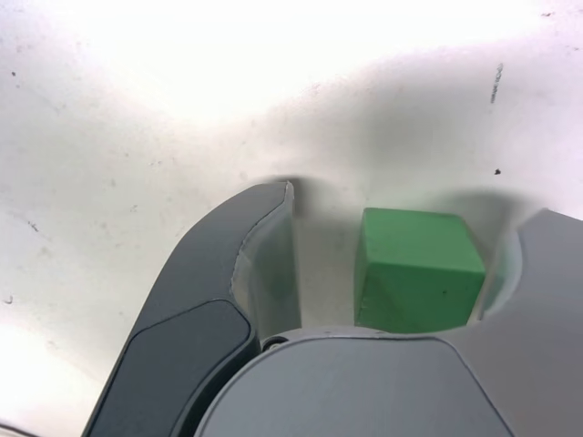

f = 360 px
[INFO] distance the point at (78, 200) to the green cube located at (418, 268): 162 mm
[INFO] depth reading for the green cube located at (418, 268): 117 mm
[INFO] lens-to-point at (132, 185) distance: 168 mm
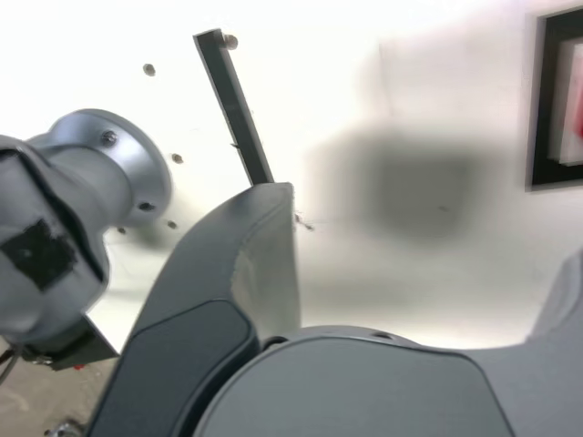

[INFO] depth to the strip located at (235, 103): 244 mm
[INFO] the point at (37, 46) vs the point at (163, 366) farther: the point at (37, 46)
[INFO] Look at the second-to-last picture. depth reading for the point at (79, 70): 143 mm
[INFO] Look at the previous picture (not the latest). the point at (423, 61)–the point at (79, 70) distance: 133 mm
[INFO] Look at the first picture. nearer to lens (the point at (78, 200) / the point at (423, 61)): the point at (423, 61)
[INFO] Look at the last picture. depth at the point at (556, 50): 189 mm
